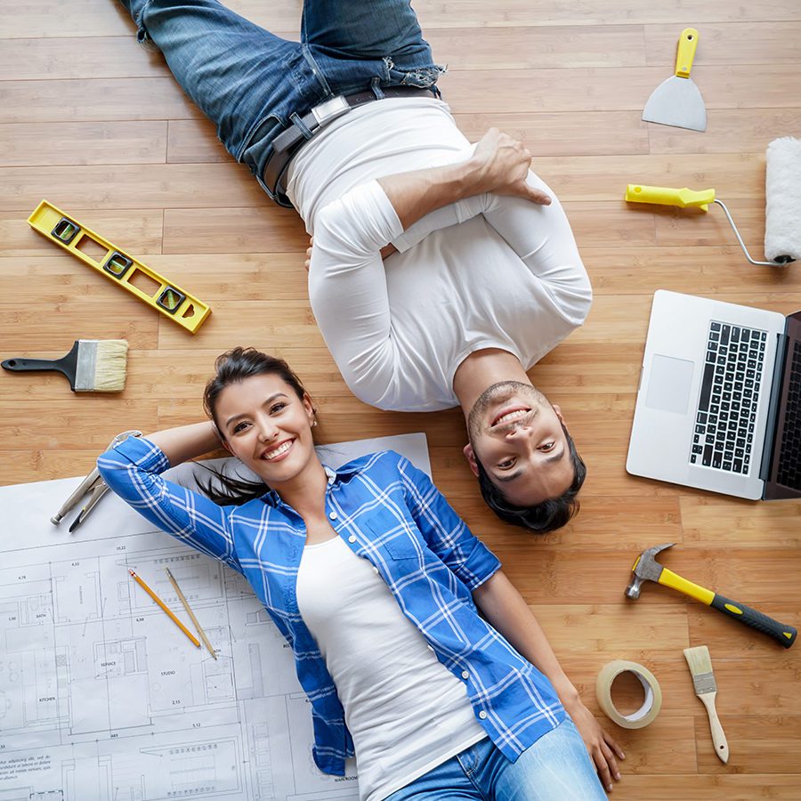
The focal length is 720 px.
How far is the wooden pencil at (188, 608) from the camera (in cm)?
164.5
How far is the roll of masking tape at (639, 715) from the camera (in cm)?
159.8
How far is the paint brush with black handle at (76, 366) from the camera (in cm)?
173.1
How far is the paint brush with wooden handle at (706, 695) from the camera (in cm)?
165.4
